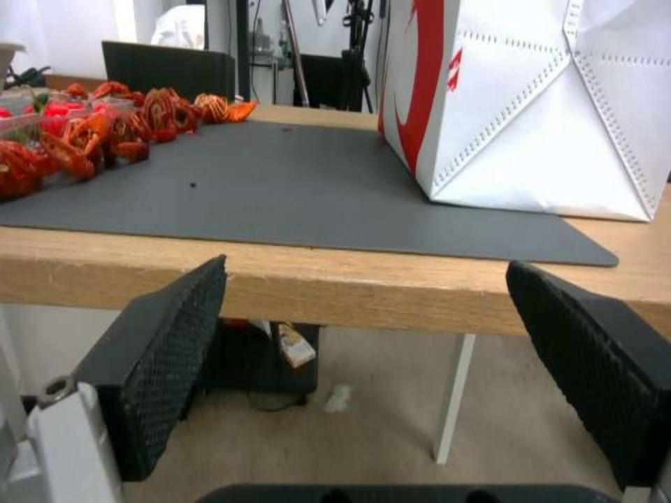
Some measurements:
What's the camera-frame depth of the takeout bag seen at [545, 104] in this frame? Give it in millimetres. 266 mm
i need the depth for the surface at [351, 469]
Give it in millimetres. 986 mm
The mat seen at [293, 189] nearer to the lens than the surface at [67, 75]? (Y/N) Y
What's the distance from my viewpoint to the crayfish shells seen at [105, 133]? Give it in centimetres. 27.9 cm
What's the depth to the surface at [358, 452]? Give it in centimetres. 103.3 cm
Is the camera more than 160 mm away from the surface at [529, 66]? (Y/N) Y
